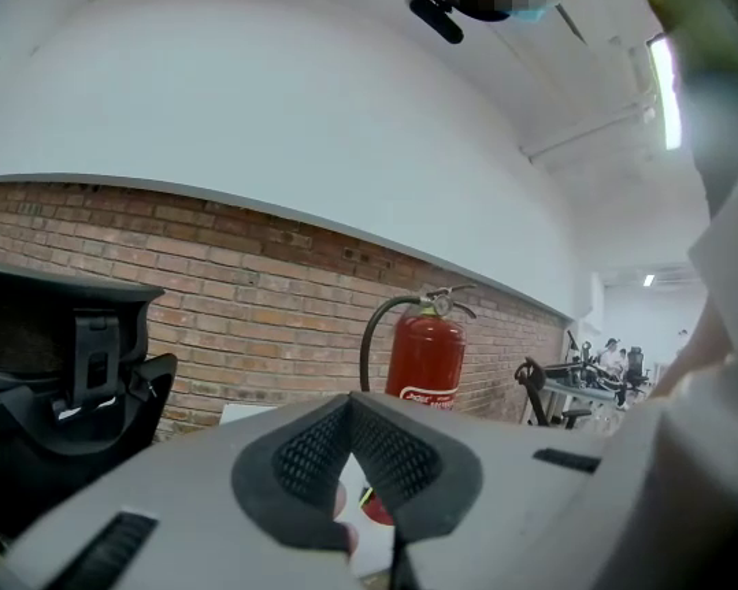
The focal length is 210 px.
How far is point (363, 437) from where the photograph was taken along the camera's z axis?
93mm

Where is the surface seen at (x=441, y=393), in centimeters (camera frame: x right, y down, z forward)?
(11.6, 15.5, 30.4)

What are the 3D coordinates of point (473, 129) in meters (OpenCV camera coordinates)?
(0.701, -1.064, 1.065)

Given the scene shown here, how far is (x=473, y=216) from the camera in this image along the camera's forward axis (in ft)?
3.251

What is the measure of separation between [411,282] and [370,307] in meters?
0.247

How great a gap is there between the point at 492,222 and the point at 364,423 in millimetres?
1316

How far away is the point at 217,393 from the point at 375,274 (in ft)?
2.529

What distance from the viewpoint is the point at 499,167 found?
1181mm

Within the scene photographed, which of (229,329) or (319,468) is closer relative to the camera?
(319,468)

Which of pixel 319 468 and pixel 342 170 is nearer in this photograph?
pixel 319 468

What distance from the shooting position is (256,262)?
65.3cm

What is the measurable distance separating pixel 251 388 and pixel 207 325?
0.271m

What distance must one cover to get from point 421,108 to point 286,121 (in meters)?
0.732

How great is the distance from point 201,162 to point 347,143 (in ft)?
1.642

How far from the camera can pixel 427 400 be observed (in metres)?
0.301

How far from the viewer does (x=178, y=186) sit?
0.424 meters

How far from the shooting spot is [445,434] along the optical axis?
6.6 cm

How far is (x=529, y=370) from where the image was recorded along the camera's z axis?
44.46 inches

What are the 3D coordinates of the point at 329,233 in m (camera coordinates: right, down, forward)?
(-0.154, -0.244, 0.781)

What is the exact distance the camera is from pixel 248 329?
0.636 meters

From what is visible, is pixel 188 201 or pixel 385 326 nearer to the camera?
pixel 188 201

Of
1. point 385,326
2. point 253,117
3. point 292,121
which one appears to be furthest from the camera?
point 385,326

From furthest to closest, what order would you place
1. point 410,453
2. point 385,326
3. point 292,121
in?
point 385,326, point 292,121, point 410,453
